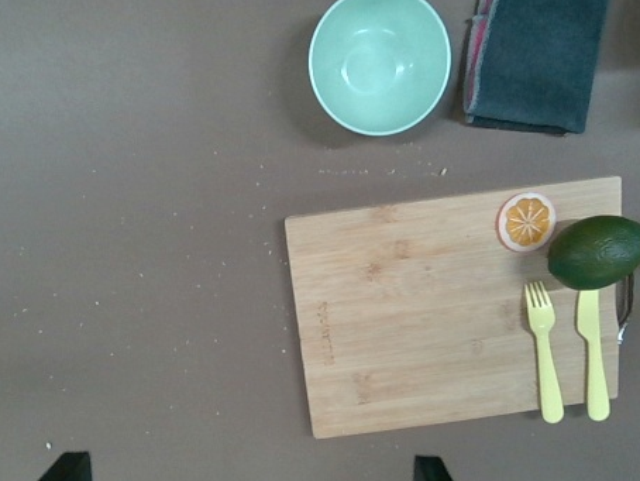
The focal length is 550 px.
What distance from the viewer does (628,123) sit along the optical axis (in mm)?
545

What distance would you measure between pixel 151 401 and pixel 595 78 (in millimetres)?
548

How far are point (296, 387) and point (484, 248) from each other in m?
0.238

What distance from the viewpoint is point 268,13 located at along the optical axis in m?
0.506

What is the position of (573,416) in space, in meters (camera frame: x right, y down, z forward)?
(0.277, 0.194, 0.598)

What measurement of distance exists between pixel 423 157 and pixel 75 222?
346mm

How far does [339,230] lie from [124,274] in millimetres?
219

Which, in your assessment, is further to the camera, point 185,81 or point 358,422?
point 358,422

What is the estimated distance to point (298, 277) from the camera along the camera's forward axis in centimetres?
53.7

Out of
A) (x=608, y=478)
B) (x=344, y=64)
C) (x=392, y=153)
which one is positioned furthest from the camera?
(x=608, y=478)

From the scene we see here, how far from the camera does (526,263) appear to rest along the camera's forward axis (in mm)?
549

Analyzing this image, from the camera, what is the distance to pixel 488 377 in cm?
56.9

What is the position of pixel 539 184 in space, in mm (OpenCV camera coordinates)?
(213, -54, 545)

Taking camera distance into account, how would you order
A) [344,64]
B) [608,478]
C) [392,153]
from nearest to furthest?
[344,64] → [392,153] → [608,478]

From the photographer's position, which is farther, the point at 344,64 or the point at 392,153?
the point at 392,153

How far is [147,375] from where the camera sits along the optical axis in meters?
0.559

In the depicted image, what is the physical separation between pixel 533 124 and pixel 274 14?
0.856 ft

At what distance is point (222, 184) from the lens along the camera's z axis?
52.9 centimetres

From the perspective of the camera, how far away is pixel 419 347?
0.558m

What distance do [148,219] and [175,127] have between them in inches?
3.64

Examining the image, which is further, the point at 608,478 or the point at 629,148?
the point at 608,478

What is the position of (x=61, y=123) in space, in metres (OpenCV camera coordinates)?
(-0.245, -0.111, 0.509)

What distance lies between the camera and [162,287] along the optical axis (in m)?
0.543
